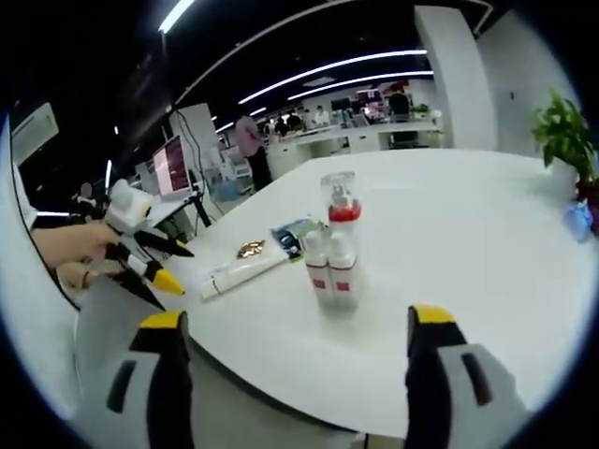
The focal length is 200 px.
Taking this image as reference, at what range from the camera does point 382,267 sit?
29.0cm

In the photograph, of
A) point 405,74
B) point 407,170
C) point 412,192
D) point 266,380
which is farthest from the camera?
point 405,74

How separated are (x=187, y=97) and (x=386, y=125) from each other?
4.413m

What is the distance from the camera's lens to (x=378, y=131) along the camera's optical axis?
2123 millimetres

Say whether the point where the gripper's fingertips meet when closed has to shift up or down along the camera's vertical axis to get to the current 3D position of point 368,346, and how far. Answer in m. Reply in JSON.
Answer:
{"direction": "down", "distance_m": 0.088}

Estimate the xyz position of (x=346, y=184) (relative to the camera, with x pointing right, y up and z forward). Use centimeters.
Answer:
(5.4, 4.3, 21.1)

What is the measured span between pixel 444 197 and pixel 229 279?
541 millimetres

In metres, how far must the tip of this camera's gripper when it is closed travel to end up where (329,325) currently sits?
0.132

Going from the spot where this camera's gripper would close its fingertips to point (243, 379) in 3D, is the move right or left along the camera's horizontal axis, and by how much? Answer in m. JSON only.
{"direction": "left", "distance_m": 0.079}

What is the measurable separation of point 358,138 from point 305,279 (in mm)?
2316

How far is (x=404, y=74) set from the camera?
3.508m

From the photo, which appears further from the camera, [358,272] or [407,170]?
[407,170]

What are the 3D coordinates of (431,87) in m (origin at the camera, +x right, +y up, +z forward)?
(3.502, 3.564, 3.263)

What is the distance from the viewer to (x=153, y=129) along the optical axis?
49.4cm

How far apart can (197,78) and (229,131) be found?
2176 millimetres

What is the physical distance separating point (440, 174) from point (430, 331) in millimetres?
676

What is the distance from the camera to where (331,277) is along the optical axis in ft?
0.724

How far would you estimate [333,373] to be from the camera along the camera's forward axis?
168mm

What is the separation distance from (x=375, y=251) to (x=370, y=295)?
0.101 m

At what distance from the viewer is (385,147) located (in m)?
2.324

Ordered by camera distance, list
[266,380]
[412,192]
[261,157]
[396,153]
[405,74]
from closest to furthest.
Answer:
[266,380] < [412,192] < [396,153] < [261,157] < [405,74]

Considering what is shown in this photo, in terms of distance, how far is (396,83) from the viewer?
12.482 ft

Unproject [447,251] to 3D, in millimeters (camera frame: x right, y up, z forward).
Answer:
(257, -47, 262)

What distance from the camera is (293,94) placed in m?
4.767

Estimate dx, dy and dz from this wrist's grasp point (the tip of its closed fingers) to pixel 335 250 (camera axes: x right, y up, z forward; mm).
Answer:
(29, 27, 76)

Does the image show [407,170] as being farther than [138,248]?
Yes

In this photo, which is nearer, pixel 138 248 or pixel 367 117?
pixel 138 248
